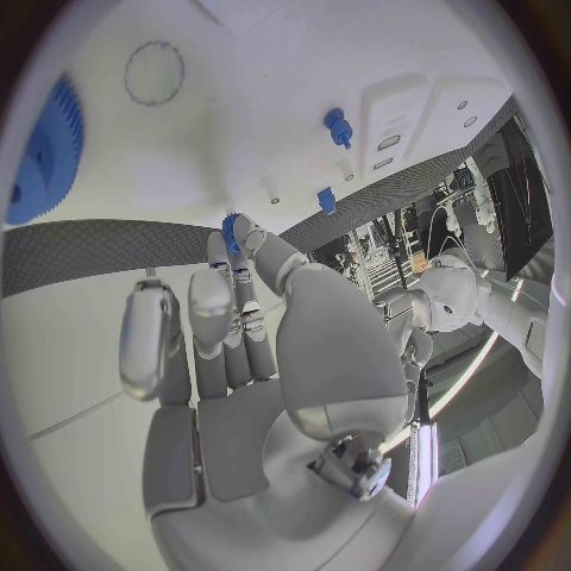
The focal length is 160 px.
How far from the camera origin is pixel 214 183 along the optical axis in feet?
0.350

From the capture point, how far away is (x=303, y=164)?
0.128 metres

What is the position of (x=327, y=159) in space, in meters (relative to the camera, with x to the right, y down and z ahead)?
(0.045, -0.095, 0.130)

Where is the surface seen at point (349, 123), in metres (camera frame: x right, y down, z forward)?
(0.052, -0.099, 0.091)

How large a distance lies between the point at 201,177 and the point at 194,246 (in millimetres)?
124

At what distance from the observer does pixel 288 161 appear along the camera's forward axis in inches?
4.60

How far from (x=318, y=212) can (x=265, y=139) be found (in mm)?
198

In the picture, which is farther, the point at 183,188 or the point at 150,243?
the point at 150,243

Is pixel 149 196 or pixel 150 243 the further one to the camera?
pixel 150 243

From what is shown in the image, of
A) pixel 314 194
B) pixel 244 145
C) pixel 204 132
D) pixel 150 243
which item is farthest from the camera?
pixel 314 194

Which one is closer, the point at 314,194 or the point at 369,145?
the point at 369,145

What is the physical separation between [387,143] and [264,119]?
4.79 inches

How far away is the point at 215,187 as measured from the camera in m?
0.111

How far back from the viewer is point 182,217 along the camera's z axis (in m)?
0.125

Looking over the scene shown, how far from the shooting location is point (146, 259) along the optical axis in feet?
0.533

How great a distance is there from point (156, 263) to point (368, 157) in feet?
0.930

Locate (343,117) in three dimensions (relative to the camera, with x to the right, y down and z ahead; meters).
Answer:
(0.042, -0.092, 0.081)

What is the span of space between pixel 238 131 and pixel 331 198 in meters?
0.142

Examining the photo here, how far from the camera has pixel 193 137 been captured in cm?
6.4

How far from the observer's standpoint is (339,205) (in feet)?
0.900

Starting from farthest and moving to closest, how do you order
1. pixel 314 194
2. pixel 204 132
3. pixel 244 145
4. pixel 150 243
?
pixel 314 194 → pixel 150 243 → pixel 244 145 → pixel 204 132

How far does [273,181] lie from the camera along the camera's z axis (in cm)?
12.9
